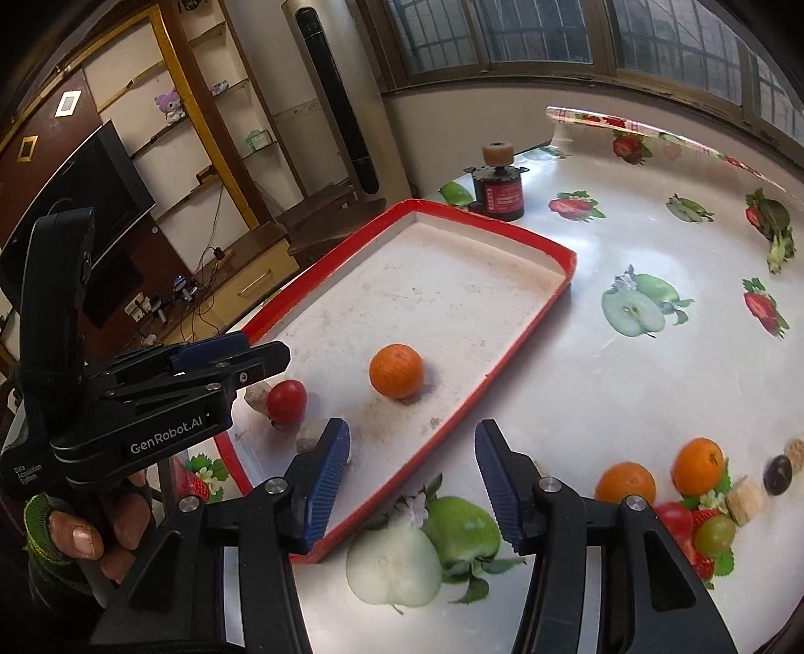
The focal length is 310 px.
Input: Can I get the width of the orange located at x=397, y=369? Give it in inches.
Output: 1.4 inches
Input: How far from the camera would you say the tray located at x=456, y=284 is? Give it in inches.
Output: 10.4 inches
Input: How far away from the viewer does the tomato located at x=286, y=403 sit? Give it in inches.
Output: 7.8 inches
